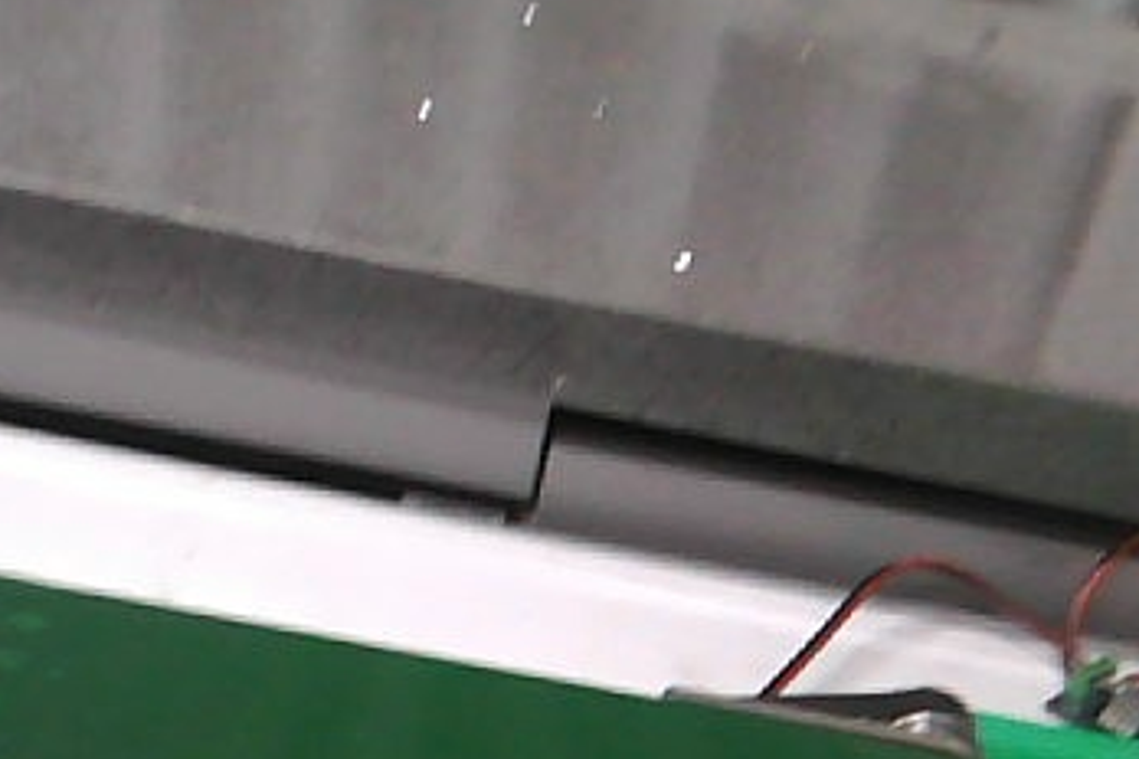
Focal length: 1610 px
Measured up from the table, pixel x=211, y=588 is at 0.0 cm.
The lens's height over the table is 29.5 cm.
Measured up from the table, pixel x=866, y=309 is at 9.1 cm.
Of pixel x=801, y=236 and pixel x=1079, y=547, pixel x=801, y=236 is higher.
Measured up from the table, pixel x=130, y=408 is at 1.8 cm.
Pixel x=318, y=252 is 9.2 cm above the table.
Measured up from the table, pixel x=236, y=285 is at 7.5 cm.
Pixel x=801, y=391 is 7.4 cm above the table.
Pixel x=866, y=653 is 0.0 cm above the table.
